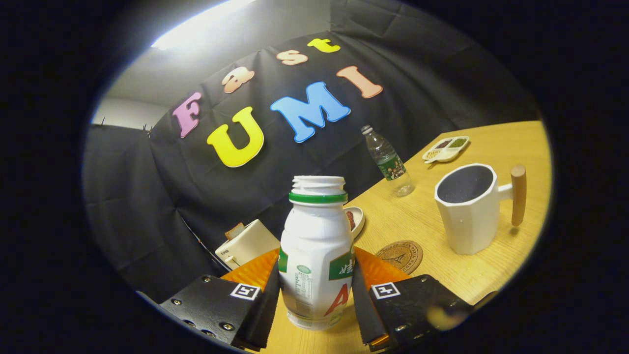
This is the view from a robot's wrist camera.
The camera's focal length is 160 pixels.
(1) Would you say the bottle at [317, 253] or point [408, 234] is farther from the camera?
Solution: point [408, 234]
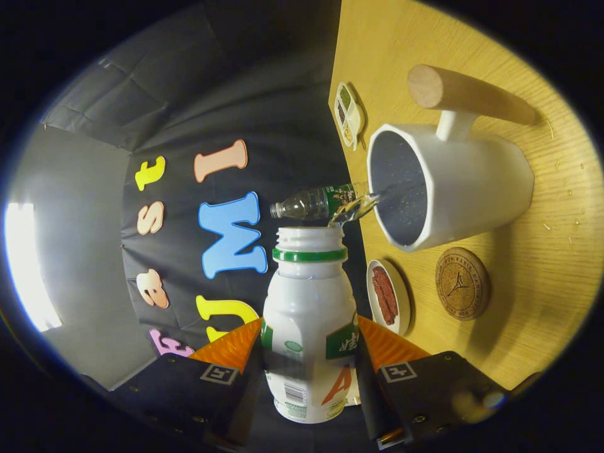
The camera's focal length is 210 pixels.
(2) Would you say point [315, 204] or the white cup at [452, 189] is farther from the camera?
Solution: point [315, 204]
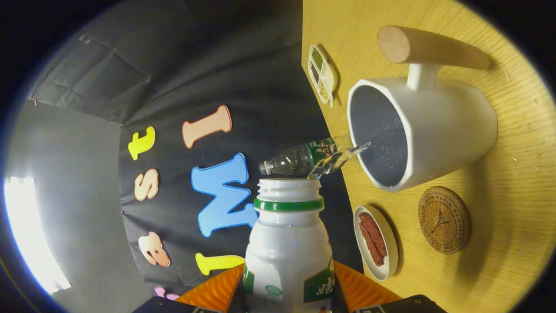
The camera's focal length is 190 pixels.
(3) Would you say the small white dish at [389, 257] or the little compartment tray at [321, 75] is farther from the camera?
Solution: little compartment tray
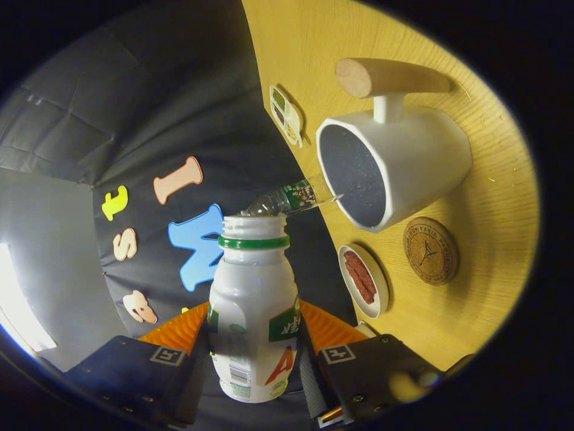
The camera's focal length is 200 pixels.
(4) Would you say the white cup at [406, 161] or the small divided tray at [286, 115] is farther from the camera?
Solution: small divided tray
